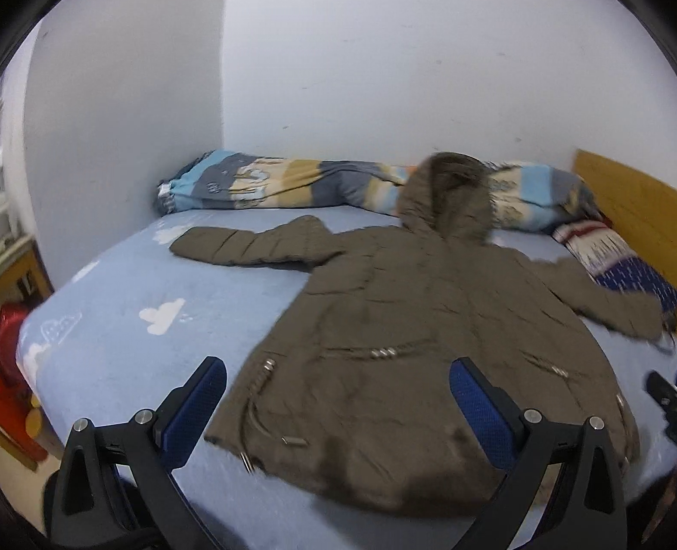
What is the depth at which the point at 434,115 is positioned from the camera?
0.98m

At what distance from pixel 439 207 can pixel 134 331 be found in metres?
0.75

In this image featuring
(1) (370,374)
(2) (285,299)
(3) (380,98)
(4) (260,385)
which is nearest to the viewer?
(4) (260,385)

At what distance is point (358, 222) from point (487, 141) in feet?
2.79

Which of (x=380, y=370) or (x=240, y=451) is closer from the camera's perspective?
(x=240, y=451)

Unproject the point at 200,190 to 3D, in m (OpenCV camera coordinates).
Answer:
(-0.467, -0.290, 0.781)

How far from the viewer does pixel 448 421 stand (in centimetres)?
20.6

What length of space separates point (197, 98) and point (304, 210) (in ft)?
2.67

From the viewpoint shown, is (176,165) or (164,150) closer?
(164,150)

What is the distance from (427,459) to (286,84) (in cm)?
138.7

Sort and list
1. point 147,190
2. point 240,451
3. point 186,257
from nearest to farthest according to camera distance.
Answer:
point 240,451 < point 186,257 < point 147,190

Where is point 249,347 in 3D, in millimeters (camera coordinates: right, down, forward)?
(-115, 93, 318)

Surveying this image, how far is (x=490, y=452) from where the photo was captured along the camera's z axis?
6.1 cm

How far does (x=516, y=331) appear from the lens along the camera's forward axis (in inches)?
11.91

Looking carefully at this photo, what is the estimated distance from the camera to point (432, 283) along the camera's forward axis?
1.322 ft

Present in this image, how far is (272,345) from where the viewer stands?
29.1 centimetres

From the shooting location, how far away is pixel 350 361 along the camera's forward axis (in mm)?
276

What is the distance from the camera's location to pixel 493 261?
19.34 inches

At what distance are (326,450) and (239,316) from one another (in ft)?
0.81

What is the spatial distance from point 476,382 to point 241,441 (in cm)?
18.9

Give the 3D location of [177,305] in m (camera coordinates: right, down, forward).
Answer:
(-0.277, 0.050, 0.391)

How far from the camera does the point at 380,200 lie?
0.76 m
